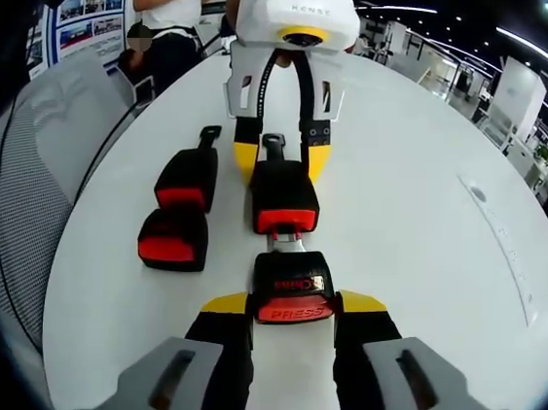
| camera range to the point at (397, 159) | 26.6 centimeters. |
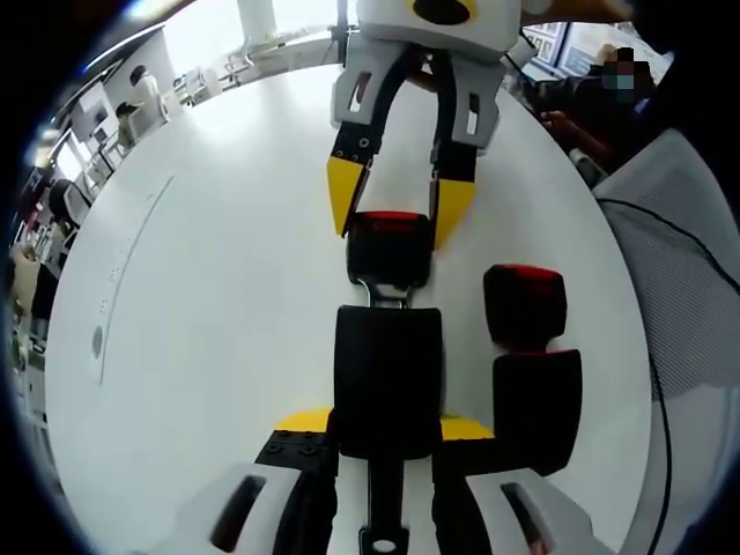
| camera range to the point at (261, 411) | 12.0 centimeters. |
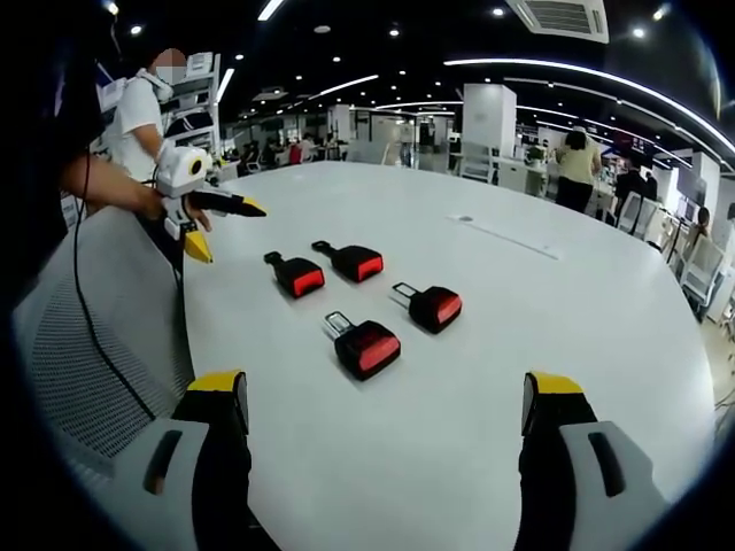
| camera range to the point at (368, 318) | 29.4 centimeters. |
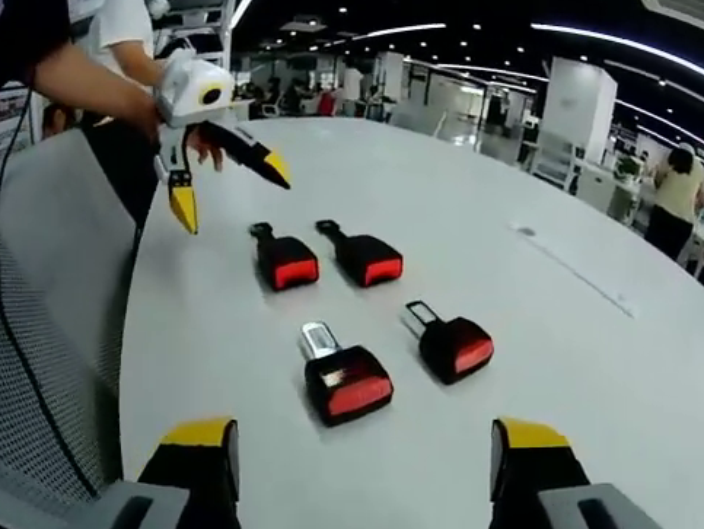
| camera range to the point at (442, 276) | 37.2 centimeters. |
